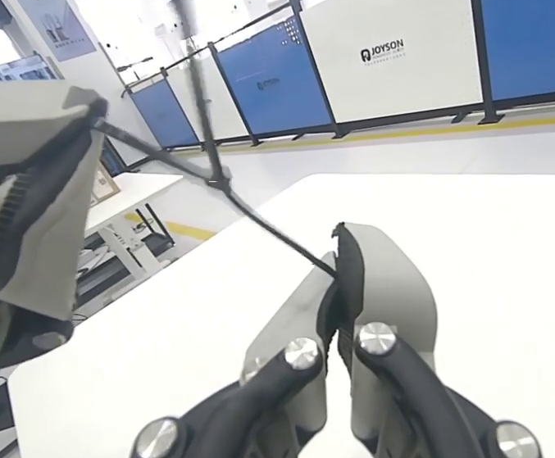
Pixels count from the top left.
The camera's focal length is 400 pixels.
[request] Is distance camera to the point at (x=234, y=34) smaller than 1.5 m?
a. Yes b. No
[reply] b. No
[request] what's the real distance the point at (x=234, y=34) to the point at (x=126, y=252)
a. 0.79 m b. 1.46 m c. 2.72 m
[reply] c. 2.72 m
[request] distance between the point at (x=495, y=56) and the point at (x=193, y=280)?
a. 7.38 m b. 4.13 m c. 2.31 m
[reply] c. 2.31 m
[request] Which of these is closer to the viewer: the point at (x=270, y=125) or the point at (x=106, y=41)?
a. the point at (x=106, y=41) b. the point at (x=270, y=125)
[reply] b. the point at (x=270, y=125)
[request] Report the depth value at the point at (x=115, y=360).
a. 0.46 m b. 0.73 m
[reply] a. 0.46 m
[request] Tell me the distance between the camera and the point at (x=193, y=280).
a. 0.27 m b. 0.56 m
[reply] b. 0.56 m
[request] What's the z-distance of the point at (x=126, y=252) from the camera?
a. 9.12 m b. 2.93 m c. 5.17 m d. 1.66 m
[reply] d. 1.66 m
